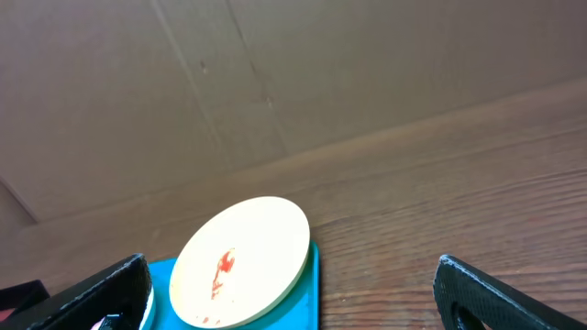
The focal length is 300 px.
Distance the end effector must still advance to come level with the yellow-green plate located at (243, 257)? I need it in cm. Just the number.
22.7
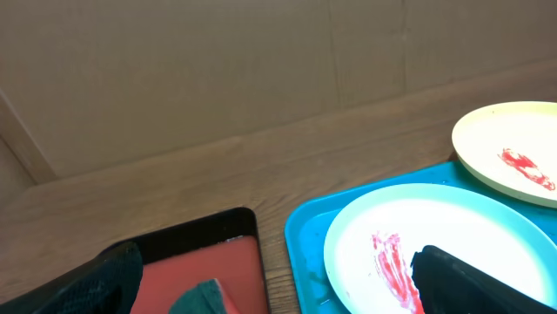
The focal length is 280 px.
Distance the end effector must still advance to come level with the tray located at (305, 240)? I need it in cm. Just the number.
17.3
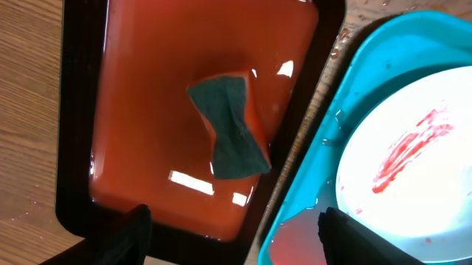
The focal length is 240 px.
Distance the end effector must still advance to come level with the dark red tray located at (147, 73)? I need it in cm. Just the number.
14.5
